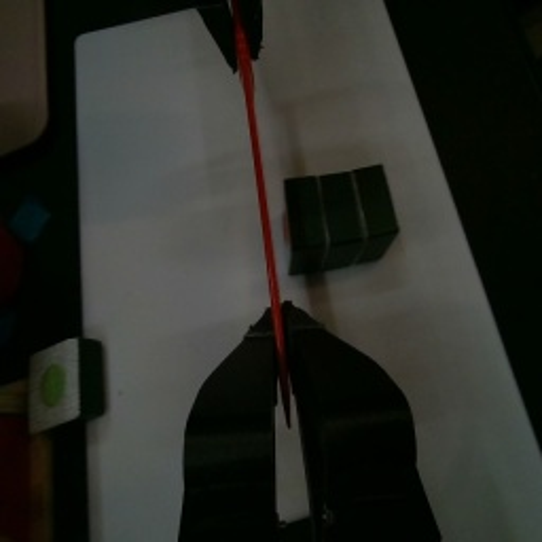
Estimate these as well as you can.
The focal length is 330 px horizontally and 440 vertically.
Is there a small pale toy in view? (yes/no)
Yes
